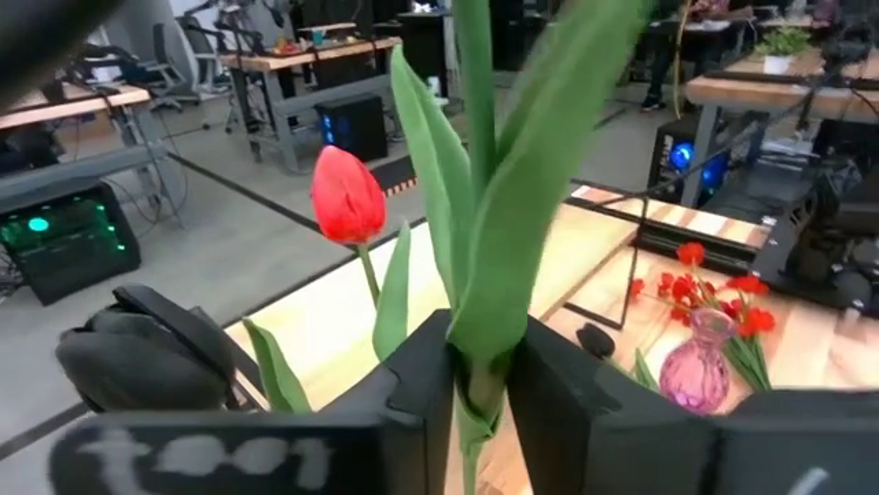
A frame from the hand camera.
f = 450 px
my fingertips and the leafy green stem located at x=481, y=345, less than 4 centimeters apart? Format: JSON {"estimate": true}
